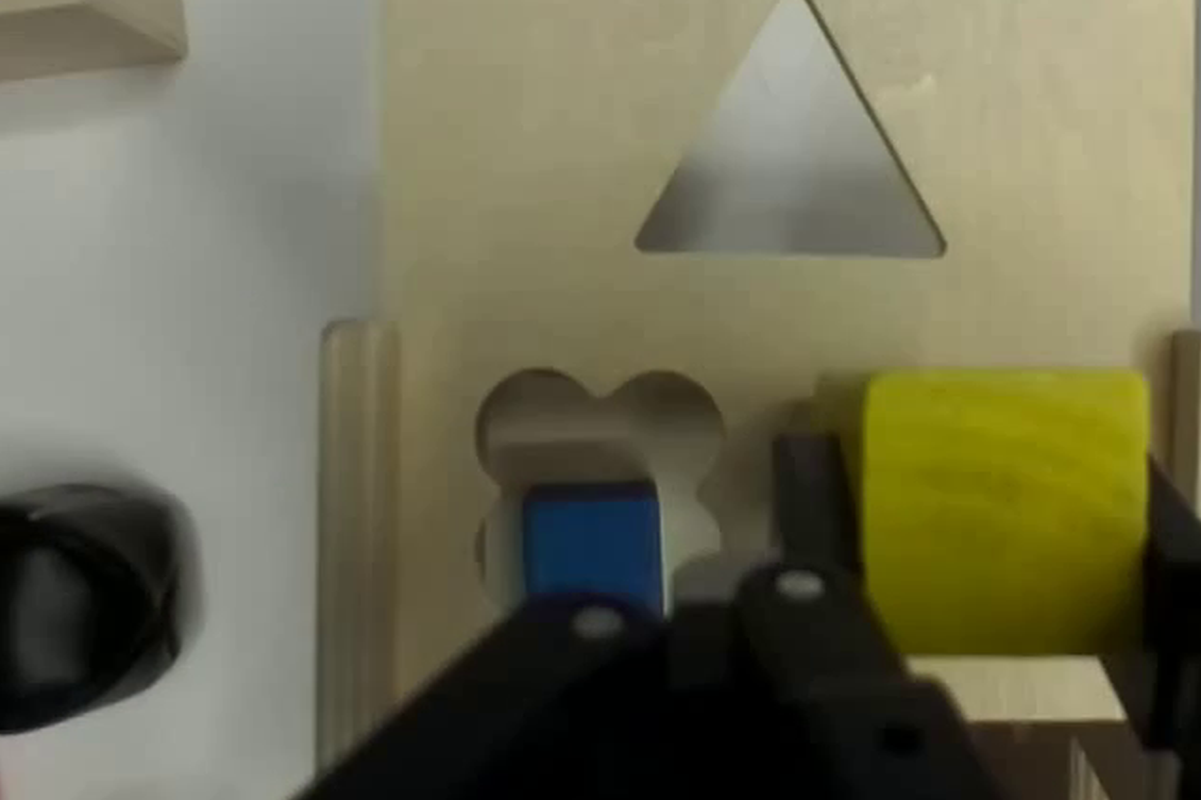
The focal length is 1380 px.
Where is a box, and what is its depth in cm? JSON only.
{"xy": [541, 121], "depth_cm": 21.2}
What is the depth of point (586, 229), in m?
0.213
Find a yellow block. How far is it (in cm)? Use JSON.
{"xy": [1005, 514], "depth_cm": 14.8}
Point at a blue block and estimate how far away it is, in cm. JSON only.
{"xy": [592, 546], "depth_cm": 30.2}
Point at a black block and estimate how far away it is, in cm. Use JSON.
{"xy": [44, 604], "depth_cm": 29.6}
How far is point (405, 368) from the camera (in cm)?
20.9
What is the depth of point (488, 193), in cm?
21.1
